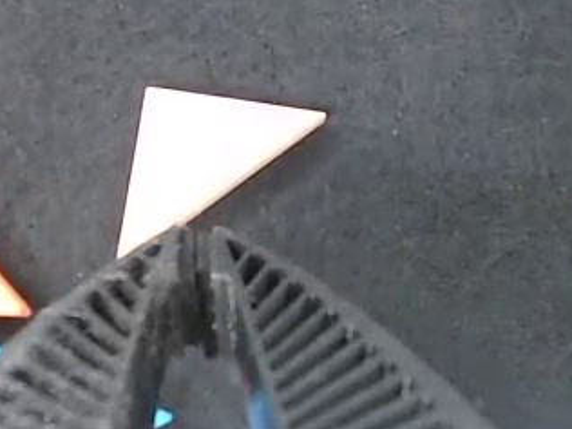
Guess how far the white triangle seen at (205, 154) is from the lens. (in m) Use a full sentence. The camera is separated from the white triangle seen at (205, 154) by 0.155m.
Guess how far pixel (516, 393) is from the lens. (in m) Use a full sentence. The camera is separated from pixel (516, 393) by 0.158m.
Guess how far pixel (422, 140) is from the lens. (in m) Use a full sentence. The camera is separated from pixel (422, 140) by 0.164m.
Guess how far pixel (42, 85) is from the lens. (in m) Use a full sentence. The camera is separated from pixel (42, 85) by 0.162m.
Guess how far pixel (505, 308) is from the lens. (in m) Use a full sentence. The camera is separated from pixel (505, 308) by 0.160m.
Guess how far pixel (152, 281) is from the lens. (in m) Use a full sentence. The camera is separated from pixel (152, 281) by 0.116m.
